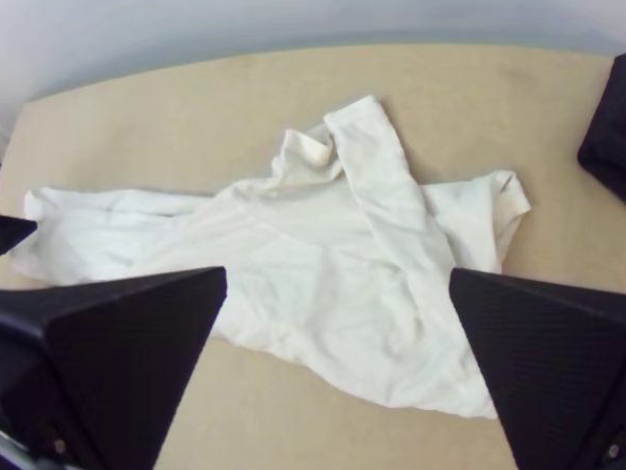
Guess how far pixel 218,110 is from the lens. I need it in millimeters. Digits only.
373

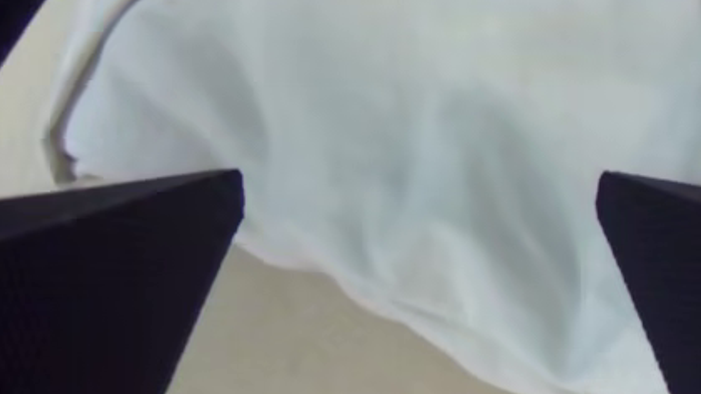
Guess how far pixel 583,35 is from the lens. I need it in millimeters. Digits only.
133

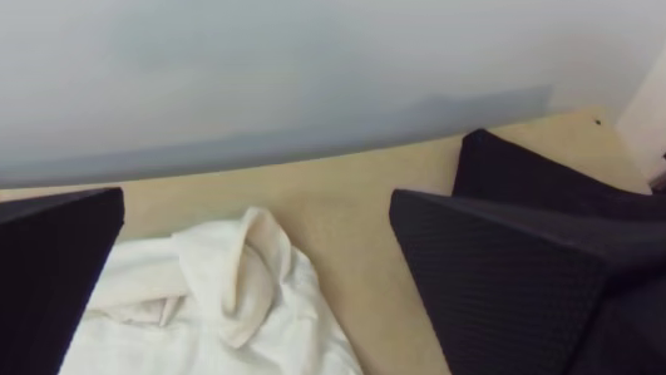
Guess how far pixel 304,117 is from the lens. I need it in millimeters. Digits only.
383

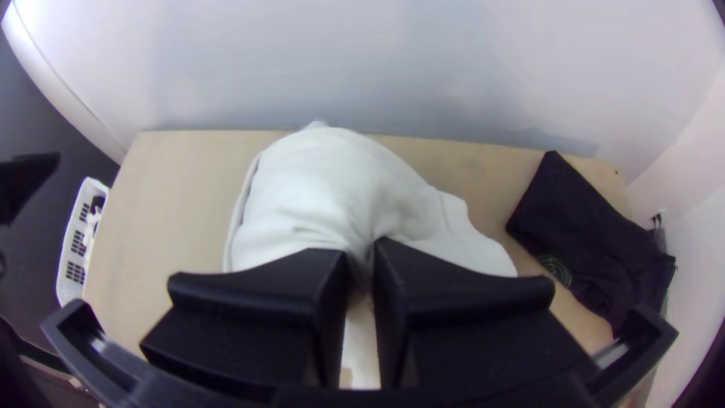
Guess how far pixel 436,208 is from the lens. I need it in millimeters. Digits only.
132

